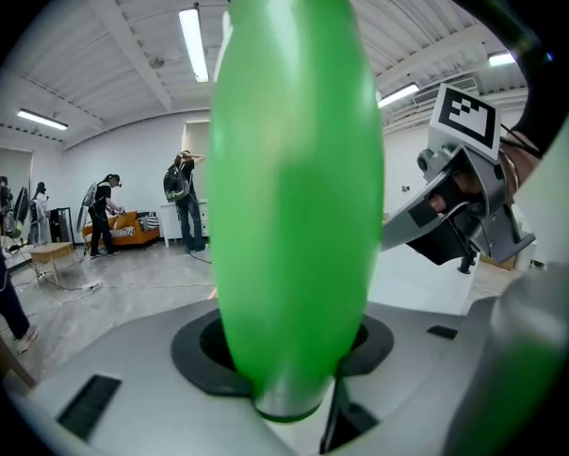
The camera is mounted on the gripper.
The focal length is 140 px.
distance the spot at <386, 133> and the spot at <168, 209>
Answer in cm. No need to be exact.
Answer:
Around 512 centimeters
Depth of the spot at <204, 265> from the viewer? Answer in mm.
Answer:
Around 1527 millimeters
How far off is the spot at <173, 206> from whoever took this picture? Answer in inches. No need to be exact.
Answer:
Around 79 inches
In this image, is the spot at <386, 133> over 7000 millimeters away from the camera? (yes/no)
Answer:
No
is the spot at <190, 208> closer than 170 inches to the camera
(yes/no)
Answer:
Yes
